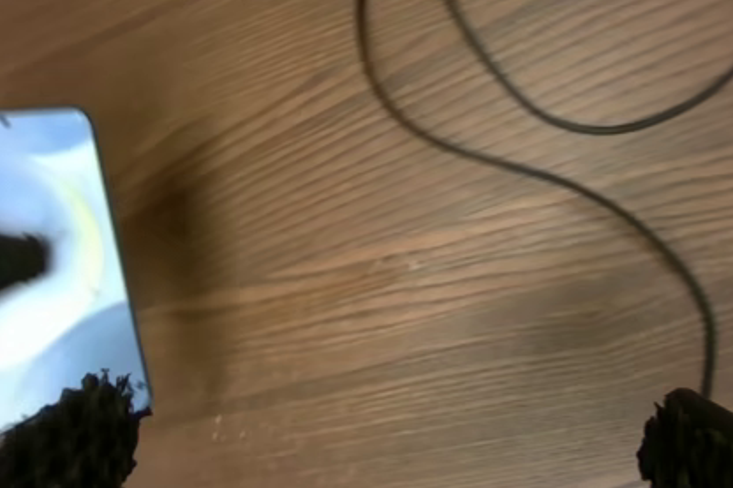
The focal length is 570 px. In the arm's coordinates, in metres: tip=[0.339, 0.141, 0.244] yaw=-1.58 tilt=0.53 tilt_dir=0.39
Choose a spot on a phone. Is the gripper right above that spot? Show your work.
Phone: at (4, 173)
Spot straight below the gripper: (500, 290)
Offset right in the picture ≈ -0.212 m
Offset up in the picture ≈ 0.059 m
Picture right, in the arm's axes = (cos(yaw), sin(yaw)) = (cos(-1.58), sin(-1.58)) = (-0.009, -1.000)
Picture up, in the arm's axes = (-sin(yaw), cos(yaw)) = (1.000, -0.009)
Move = offset right * picture right + offset up * picture up = -0.212 * (-0.009, -1.000) + 0.059 * (1.000, -0.009) = (0.061, 0.211) m
Goal = tip + move = (0.339, 0.141) + (0.061, 0.211) = (0.400, 0.352) m
Length of the move = sqrt(0.061^2 + 0.211^2) = 0.220 m
Lined up (within 0.02 m)? 0.220 >= 0.02, so no
